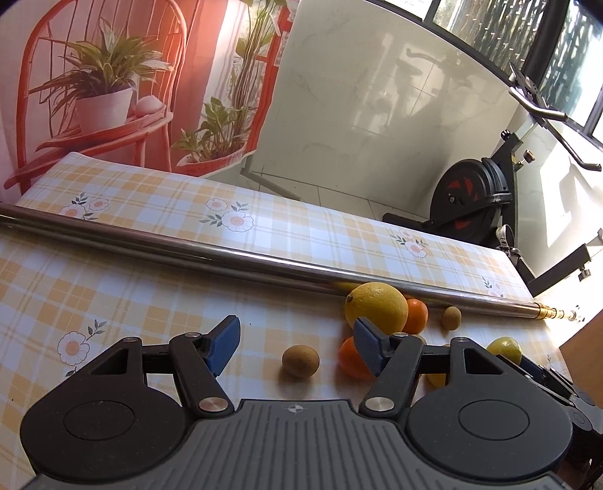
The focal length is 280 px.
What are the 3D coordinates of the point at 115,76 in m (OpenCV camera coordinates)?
(-0.360, -0.355, 0.389)

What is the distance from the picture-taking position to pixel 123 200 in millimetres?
297

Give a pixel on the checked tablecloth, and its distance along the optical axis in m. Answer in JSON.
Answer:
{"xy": [132, 287], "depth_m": 0.224}

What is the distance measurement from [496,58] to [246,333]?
183.6 centimetres

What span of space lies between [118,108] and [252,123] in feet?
1.962

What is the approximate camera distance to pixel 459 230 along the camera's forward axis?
1.104 metres

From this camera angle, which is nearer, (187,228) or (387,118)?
(187,228)

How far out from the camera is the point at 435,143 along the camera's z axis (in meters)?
1.261

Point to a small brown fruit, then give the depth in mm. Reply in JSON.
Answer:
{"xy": [300, 361], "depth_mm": 205}

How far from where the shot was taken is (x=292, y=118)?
3.798 ft

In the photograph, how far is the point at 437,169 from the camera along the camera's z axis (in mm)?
1363

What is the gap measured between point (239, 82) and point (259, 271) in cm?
77.4

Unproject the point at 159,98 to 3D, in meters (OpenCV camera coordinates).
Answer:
(-0.324, -0.373, 0.539)

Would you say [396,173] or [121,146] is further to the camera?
[396,173]

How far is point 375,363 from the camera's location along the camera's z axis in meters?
0.102

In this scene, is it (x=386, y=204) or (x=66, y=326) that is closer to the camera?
(x=66, y=326)

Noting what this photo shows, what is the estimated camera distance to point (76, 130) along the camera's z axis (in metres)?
0.386

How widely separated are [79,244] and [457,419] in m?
0.315

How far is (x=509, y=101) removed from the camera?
1.005m
